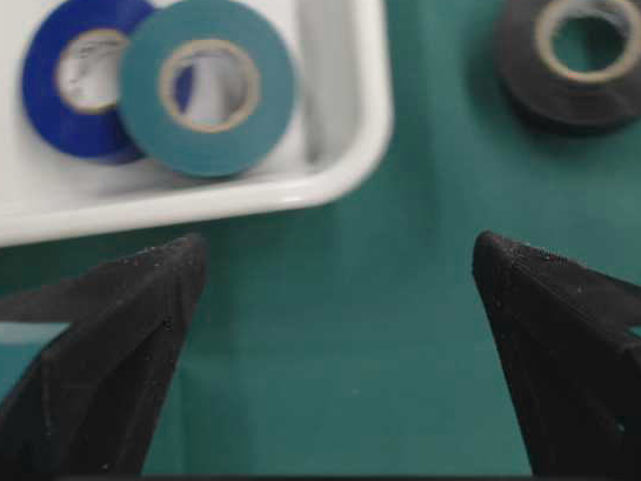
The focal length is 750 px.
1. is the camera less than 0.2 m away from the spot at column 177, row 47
no
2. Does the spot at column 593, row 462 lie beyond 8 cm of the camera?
yes
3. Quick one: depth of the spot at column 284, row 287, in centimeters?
30.9 cm
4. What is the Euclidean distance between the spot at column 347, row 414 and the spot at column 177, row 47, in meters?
0.159 m
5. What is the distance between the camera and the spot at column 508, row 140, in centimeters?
29.7 cm
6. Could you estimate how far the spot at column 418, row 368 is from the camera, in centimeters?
29.4 cm
